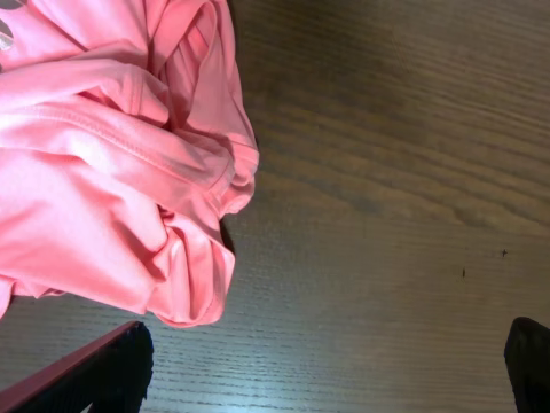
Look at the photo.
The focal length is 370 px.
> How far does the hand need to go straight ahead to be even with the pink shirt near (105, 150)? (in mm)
Still 101 millimeters.
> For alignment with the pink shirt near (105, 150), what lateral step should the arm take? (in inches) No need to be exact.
Just about 4 inches left.
